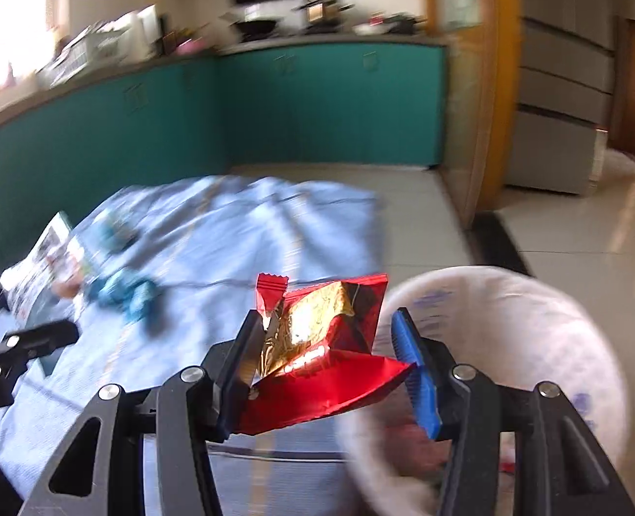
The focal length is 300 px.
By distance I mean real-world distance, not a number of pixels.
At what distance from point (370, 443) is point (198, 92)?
164.3 cm

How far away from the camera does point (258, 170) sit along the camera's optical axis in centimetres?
177.4

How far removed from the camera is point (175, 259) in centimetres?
34.0

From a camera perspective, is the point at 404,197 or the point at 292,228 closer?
the point at 292,228

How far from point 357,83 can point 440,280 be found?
1478mm

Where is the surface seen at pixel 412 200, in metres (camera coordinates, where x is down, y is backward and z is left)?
(-0.283, -1.419, -0.467)

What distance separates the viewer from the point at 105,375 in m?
0.208

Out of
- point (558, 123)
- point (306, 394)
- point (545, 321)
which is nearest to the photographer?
point (306, 394)

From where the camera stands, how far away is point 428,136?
1.532 m

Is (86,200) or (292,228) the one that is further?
(86,200)

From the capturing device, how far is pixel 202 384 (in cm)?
7.1

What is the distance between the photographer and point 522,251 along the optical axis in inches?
41.76

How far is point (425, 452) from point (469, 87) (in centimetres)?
129.1

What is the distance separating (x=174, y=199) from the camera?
18.08 inches

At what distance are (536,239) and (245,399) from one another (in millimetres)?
1457

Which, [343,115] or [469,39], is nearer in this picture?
[469,39]

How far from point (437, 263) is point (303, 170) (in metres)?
1.030

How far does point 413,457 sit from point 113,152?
1170mm

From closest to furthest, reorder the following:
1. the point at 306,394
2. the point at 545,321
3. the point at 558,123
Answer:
the point at 306,394 → the point at 545,321 → the point at 558,123

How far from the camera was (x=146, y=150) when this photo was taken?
1025 mm

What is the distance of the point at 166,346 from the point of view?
0.238 meters

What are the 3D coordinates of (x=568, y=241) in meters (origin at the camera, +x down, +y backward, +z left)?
(-0.057, -1.078, -1.208)

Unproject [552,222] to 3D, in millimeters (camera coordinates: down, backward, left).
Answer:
(-163, -1199, -1209)
